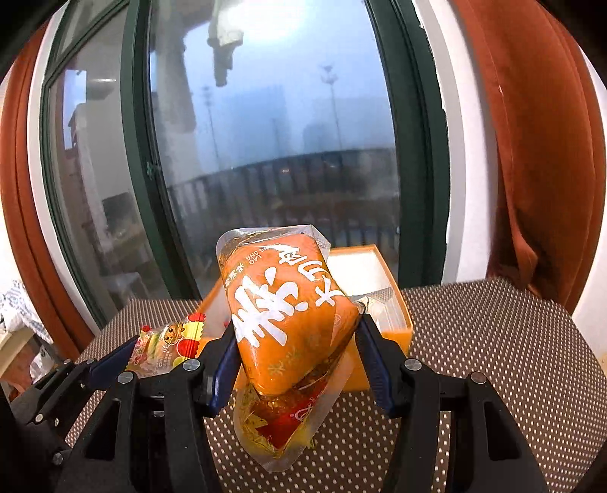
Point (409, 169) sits 51.9 cm from the camera.
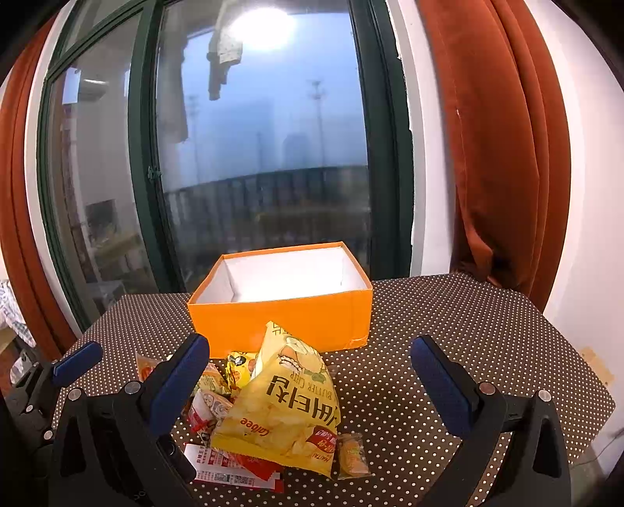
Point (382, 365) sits 34.9 cm from the camera.
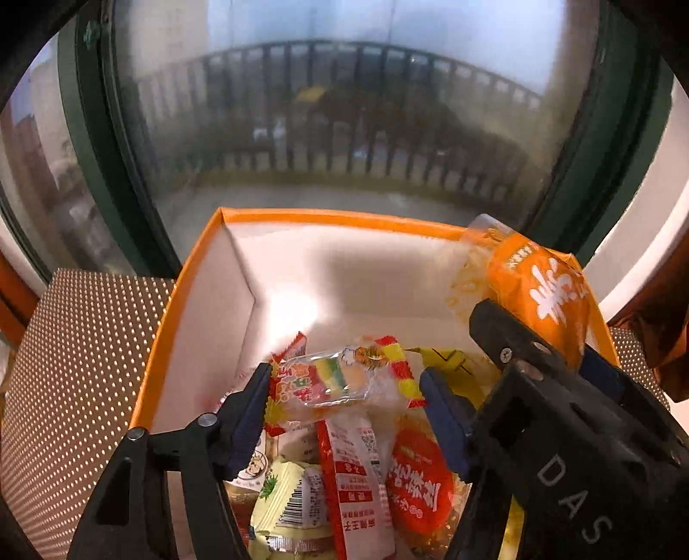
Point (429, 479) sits 12.3 cm from the camera.
